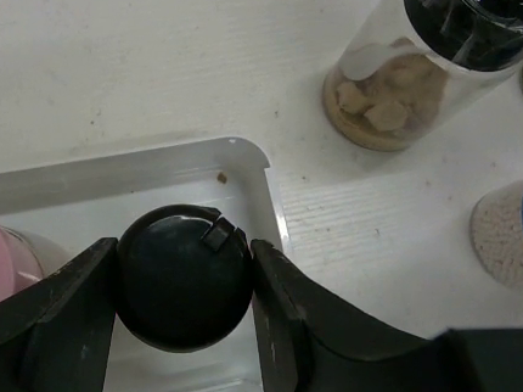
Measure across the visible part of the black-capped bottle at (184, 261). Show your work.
Actual size ≈ 4.1 cm
Opposite edges: (184, 205), (184, 352)
Size in pixels = 352 - 205 = 147 px
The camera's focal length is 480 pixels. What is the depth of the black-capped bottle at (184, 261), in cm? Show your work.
Depth = focal length · actual size / size in pixels = 480 · 4.1 / 147 = 13.4 cm
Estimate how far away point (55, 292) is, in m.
0.098
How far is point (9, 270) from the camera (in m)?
0.127
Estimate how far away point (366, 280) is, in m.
0.249
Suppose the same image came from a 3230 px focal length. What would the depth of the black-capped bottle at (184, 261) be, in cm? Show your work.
Depth = focal length · actual size / size in pixels = 3230 · 4.1 / 147 = 90.1 cm
